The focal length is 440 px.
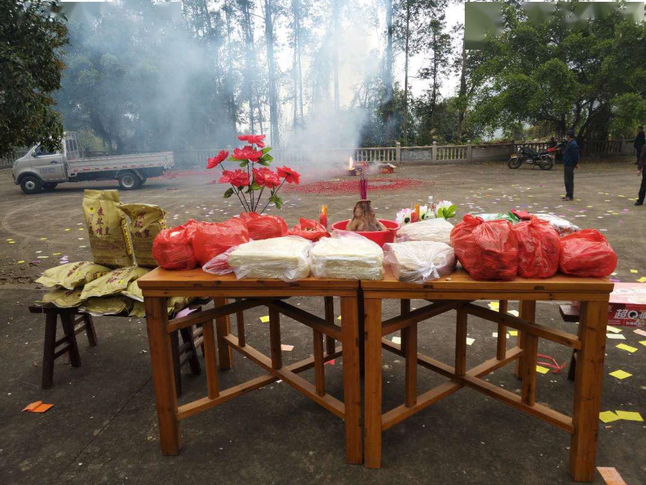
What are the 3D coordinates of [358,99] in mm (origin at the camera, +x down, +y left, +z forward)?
(-9094, -2269, 28312)

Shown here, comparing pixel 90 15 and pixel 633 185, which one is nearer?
pixel 633 185

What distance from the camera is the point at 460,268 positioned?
2182mm

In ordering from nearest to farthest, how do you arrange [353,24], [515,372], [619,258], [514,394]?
[514,394] < [515,372] < [619,258] < [353,24]

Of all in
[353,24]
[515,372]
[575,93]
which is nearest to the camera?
[515,372]

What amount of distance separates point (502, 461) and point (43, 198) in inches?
602

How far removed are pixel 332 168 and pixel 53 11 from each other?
16309 millimetres

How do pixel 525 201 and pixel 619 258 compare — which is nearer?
pixel 619 258

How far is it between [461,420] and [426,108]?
26.4 metres

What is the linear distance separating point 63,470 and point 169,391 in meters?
0.66

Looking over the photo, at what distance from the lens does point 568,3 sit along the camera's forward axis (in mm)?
18781

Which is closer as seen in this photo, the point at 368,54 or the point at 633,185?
the point at 633,185

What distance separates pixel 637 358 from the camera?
10.5 ft

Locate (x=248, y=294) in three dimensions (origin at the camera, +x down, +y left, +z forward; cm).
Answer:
(26, 37, 218)

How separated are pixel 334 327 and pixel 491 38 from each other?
70.6 ft

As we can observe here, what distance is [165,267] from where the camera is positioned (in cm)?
234

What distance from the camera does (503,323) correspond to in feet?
7.74

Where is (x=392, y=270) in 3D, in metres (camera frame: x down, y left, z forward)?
(0.14, -0.34, 2.18)

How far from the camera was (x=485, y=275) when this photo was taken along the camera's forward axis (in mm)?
1999

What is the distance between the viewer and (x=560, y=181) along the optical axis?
14.2 metres

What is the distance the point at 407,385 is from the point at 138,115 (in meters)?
24.1

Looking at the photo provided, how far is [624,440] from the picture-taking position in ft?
7.76

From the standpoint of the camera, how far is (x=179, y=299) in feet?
9.78
